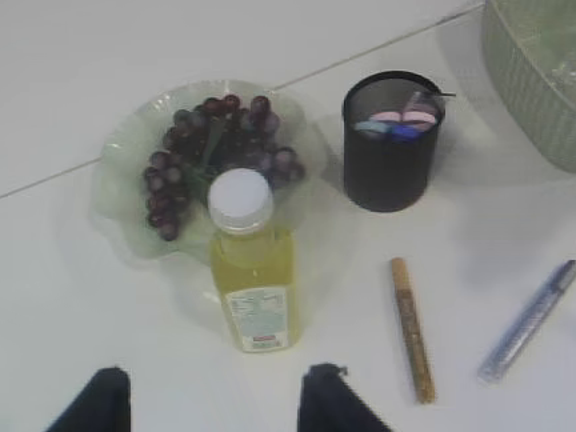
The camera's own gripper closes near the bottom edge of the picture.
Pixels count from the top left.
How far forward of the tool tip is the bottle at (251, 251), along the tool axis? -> About 0.304 metres
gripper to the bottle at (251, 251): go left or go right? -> Right
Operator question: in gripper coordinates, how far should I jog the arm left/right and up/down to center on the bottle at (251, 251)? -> 0.029 metres right / 0.091 metres down
